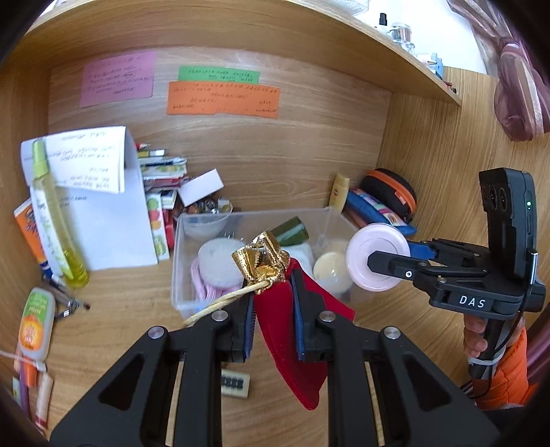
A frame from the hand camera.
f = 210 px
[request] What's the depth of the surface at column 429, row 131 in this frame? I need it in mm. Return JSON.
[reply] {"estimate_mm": 359}
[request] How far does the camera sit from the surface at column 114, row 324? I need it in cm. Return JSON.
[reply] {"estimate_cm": 18.2}
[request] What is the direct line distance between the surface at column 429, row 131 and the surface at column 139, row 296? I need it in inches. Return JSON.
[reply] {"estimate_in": 25.1}
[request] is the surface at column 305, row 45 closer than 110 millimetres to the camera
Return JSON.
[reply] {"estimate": false}
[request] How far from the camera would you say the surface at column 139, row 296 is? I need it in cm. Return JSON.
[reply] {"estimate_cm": 23.0}
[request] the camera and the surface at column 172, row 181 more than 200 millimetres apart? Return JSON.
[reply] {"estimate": true}
